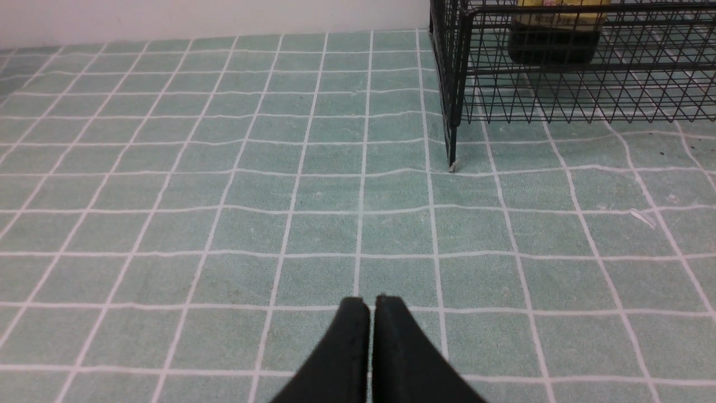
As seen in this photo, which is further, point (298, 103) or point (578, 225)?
point (298, 103)

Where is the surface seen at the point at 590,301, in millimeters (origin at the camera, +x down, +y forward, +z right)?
(52, 284, 129)

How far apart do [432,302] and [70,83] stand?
424mm

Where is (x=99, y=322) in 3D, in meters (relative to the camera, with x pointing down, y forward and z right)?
(0.063, 0.278, -0.143)

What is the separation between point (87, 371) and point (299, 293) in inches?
4.47

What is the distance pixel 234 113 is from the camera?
446 millimetres

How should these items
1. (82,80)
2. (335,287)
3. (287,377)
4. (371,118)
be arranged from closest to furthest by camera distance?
(287,377)
(335,287)
(371,118)
(82,80)

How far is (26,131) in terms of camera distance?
0.429 m

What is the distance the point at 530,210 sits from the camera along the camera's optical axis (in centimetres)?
34.1

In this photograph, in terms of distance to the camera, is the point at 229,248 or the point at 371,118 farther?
the point at 371,118

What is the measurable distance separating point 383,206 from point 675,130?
25.4 cm

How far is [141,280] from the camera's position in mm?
301

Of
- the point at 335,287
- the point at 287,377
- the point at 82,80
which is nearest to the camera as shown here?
the point at 287,377

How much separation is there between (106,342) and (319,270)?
4.75 inches

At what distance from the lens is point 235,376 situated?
0.831 feet

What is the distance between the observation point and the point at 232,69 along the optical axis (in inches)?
20.15

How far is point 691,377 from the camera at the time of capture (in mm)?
248

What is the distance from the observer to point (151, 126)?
0.433 metres

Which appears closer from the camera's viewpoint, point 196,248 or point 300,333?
point 300,333

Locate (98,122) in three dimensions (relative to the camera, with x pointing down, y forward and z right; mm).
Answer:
(-74, 439, -227)

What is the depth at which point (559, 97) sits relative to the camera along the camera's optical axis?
446 millimetres

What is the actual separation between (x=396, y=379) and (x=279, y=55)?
50.3 centimetres

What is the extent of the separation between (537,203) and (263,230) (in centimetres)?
18.7
